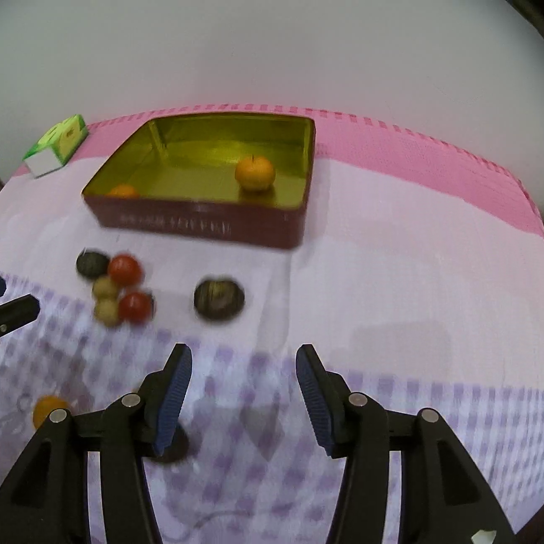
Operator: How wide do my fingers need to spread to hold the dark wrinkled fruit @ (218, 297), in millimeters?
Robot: 38
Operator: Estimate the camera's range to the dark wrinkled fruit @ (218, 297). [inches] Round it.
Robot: 7
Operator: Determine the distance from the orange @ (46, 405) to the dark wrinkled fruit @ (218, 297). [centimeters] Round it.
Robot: 17
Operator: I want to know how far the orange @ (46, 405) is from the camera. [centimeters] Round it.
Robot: 14
